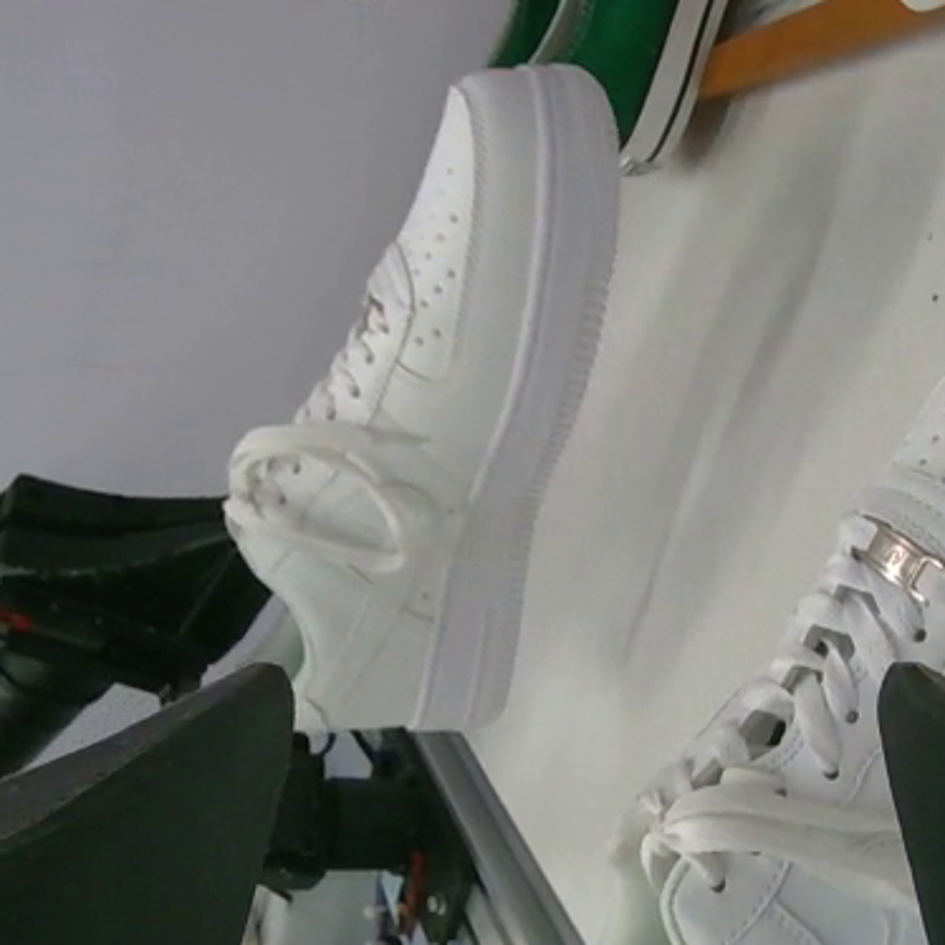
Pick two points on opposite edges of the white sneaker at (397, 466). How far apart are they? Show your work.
True size ≈ 25.2 cm
Edges: (330, 728), (500, 72)
Size in the image = sqrt((500 - 330)^2 + (728 - 72)^2) = 678 px
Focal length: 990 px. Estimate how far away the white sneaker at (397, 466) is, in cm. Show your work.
Depth = focal length * true size / size in the image = 990 * 25.2 / 678 = 36.8 cm
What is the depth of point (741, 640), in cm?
41.1
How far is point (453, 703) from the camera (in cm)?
40.8
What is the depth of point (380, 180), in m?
0.82
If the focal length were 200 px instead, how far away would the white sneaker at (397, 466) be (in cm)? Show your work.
Depth = focal length * true size / size in the image = 200 * 25.2 / 678 = 7.4 cm
